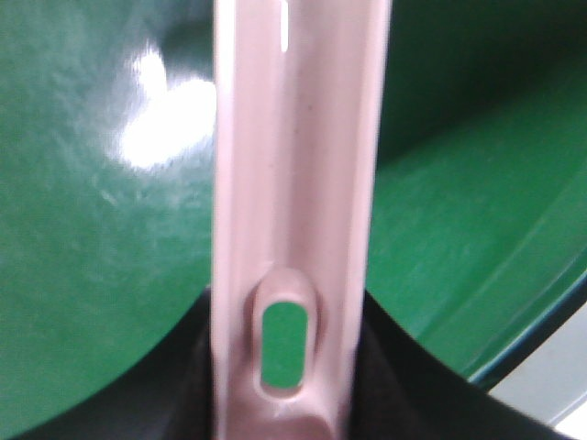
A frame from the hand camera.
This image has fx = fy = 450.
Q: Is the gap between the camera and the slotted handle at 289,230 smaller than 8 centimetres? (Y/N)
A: N
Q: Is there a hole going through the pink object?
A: Yes, it has a rounded slot that shows green through it.
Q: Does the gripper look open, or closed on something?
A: It looks closed on something
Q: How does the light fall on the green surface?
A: Bright, glaring reflection at upper left
